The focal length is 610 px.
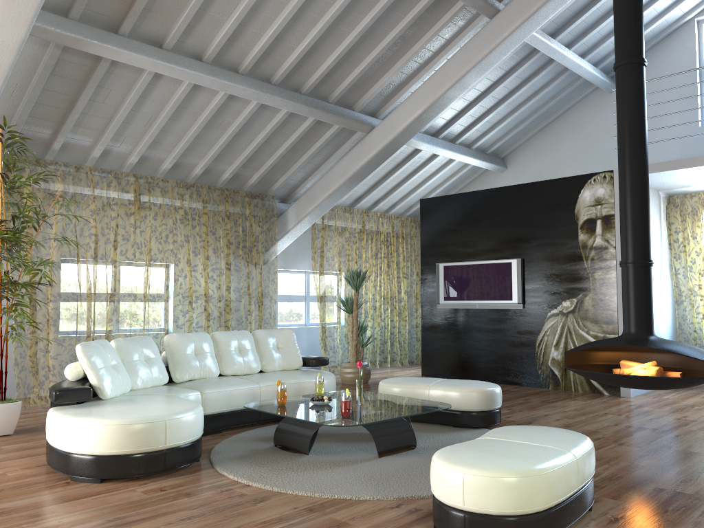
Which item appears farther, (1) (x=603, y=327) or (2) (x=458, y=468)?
(1) (x=603, y=327)

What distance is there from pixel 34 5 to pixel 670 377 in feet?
17.1

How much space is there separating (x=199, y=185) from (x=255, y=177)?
4.88 meters

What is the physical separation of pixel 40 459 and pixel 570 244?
236 inches

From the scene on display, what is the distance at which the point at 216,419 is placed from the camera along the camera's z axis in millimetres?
4936

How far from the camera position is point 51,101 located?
5873 millimetres

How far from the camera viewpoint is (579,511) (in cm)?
289

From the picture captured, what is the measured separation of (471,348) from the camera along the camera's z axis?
8327 mm

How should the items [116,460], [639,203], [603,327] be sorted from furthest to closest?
[603,327], [639,203], [116,460]

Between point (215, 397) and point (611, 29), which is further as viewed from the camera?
point (611, 29)

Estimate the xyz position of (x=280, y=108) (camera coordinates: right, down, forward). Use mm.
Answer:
(-837, -1806, 7101)

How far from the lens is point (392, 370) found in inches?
382

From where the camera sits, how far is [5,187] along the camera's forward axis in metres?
5.15

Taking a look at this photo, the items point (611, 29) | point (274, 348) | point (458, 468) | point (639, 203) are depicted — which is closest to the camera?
point (458, 468)

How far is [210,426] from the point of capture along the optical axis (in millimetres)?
4892

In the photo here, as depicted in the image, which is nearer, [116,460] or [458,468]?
[458,468]

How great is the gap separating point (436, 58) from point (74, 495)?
5891 mm

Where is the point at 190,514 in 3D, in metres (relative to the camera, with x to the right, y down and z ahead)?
(-0.81, 1.26, 3.06)

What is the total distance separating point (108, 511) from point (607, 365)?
4.13 meters

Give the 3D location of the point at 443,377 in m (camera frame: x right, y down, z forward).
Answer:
(1.30, 1.60, 8.62)

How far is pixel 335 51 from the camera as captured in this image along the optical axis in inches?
257

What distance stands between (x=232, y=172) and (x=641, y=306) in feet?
16.7

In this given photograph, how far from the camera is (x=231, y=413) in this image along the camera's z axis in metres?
5.04
